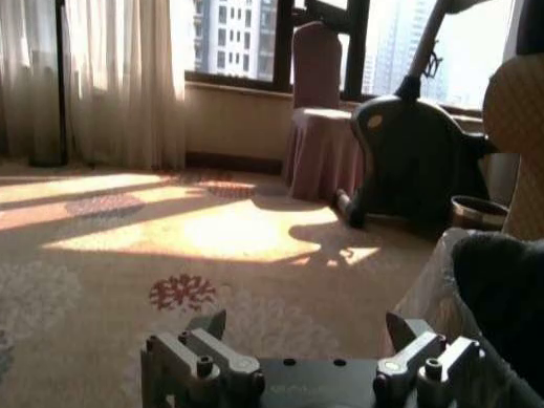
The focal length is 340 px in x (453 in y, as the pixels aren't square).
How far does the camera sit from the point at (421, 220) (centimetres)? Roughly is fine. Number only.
200

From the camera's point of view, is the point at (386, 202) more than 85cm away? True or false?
true

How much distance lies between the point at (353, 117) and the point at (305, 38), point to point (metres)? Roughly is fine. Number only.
0.87

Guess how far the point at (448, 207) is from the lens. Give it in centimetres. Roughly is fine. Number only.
198

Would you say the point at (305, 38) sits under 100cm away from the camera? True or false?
false

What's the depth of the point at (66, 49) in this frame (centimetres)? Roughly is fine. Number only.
233

